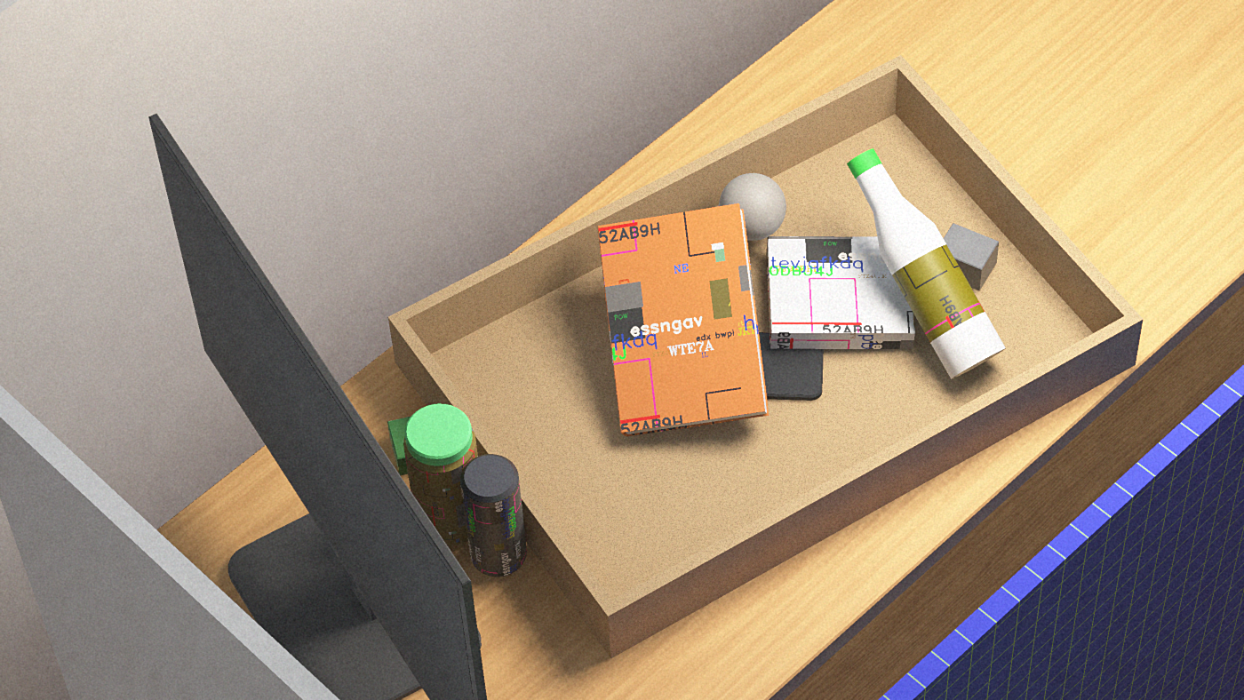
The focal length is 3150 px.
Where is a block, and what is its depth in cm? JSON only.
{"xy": [972, 253], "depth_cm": 309.0}
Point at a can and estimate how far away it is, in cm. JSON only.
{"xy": [493, 514], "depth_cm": 284.5}
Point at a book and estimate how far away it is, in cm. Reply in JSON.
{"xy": [682, 321], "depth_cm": 300.5}
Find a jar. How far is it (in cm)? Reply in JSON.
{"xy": [440, 465], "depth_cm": 285.2}
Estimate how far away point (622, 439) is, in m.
3.02
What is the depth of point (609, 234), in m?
3.04
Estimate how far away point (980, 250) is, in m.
3.09
